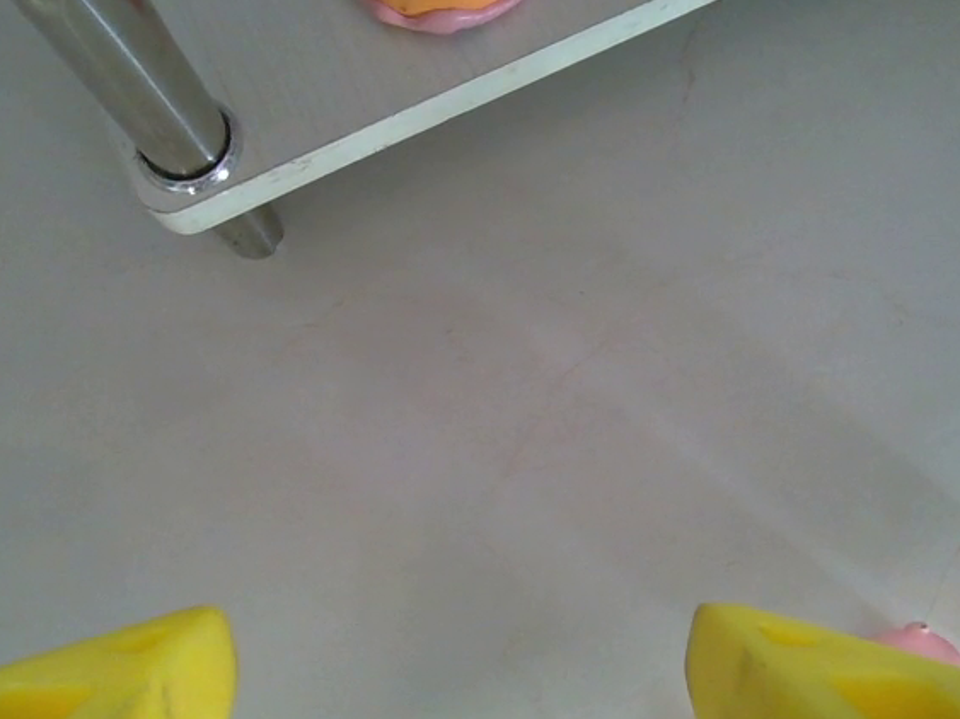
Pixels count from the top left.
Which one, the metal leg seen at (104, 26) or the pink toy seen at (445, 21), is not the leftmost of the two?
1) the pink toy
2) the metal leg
1) the pink toy

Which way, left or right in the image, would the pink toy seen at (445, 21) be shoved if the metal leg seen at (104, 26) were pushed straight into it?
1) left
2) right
2) right

